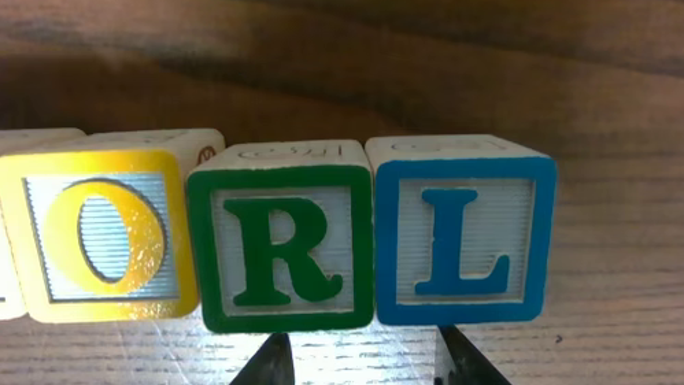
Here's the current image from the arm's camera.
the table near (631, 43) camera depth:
3.8 in
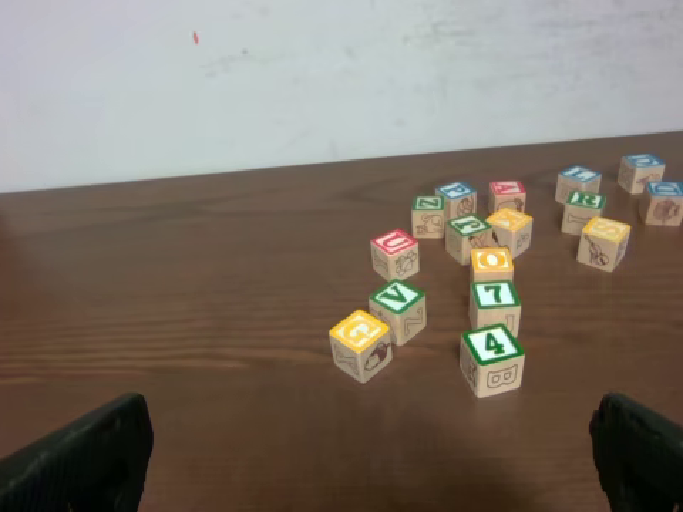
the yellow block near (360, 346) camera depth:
11.5 in
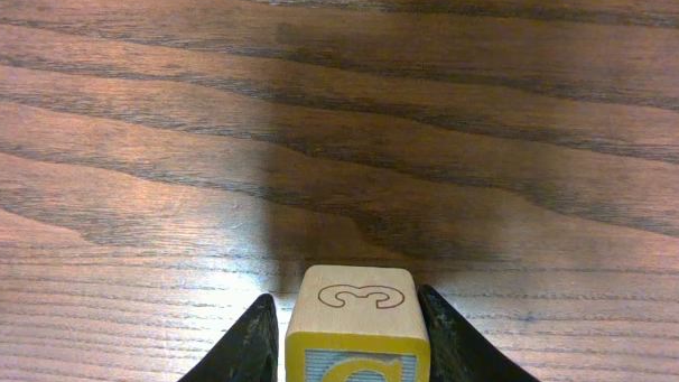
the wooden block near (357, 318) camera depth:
3.0 in
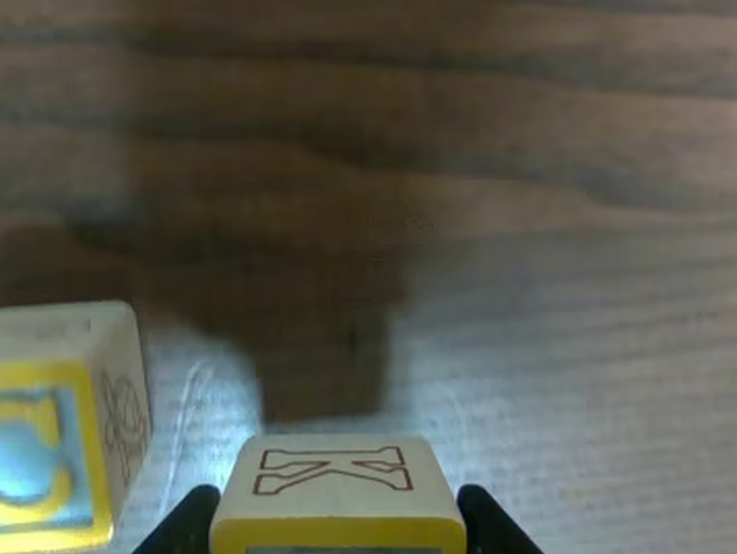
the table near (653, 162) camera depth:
4.9 in
